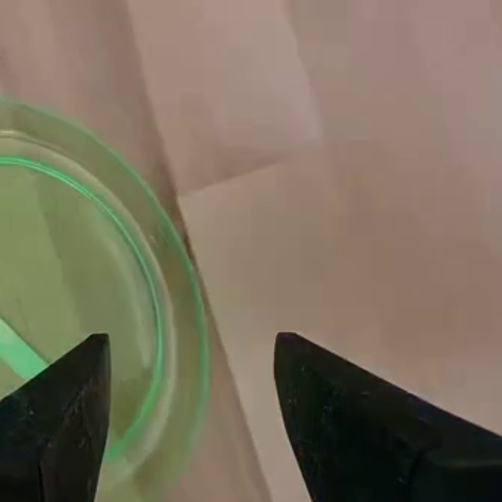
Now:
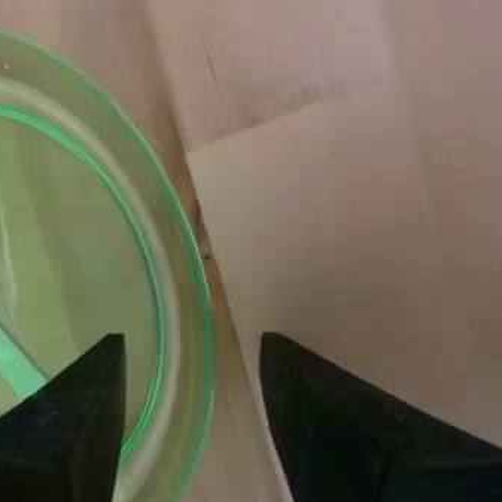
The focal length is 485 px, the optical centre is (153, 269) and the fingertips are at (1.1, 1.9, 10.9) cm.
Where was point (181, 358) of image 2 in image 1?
[179, 355]
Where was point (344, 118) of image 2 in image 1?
[293, 172]
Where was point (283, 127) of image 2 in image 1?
[251, 180]
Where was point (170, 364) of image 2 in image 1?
[169, 360]
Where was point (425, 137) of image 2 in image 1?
[349, 186]
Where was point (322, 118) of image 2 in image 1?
[278, 173]
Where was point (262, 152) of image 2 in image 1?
[236, 197]
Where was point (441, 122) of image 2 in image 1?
[360, 175]
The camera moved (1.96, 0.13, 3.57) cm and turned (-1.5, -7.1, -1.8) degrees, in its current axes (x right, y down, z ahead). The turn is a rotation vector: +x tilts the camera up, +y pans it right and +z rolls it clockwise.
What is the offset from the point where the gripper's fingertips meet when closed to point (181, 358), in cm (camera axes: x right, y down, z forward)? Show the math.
Same point in image 1: (179, 355)
Lens distortion: small
Corrected for the turn = (179, 355) rotated by (1.5, 7.1, 1.8) degrees = (237, 345)
Shift in x = 237 - 181 = 56 px
Pixels from centre = 237 - 153 = 84 px
Depth = (focal length · move right - pixels from centre · move ahead) / shift = (485 · 1.96 - 84 · 3.57) / 56 = (950.6 - 299.88) / 56 = 650.72 / 56 = 11.6 cm
Right of the camera = (x - centre x) · depth / focal length = (181 - 153) · 11.6 / 485 = 0.7 cm
Down from the camera = (y - centre y) · depth / focal length = (358 - 269) · 11.6 / 485 = 2.1 cm
From the fingertips = (right, down, depth) - fingertips = (0.7, 2.1, 11.6) - (1.1, 1.9, 10.9) = (-0.4, 0.2, 0.7) cm
Would the fingertips close on that exact spot? maybe
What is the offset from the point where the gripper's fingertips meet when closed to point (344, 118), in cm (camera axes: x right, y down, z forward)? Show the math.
Same point in image 1: (293, 172)
Lens distortion: small
Corrected for the turn = (293, 172) rotated by (1.5, 7.1, 1.8) degrees = (365, 160)
Shift in y = 160 - 118 = 42 px
Pixels from centre = 160 - 269 = -109 px
Depth = (focal length · move down - pixels from centre · move ahead) / shift = (485 · 0.13 - (-109) · 3.57) / 42 = (63.05 - (-389.13)) / 42 = 452.18 / 42 = 10.8 cm
Right of the camera = (x - centre x) · depth / focal length = (344 - 153) · 10.8 / 485 = 4.3 cm
Down from the camera = (y - centre y) · depth / focal length = (118 - 269) · 10.8 / 485 = -3.4 cm
From the fingertips = (right, down, depth) - fingertips = (4.3, -3.4, 10.8) - (1.1, 1.9, 10.9) = (3.2, -5.3, -0.1) cm
Would the fingertips close on that exact spot? no
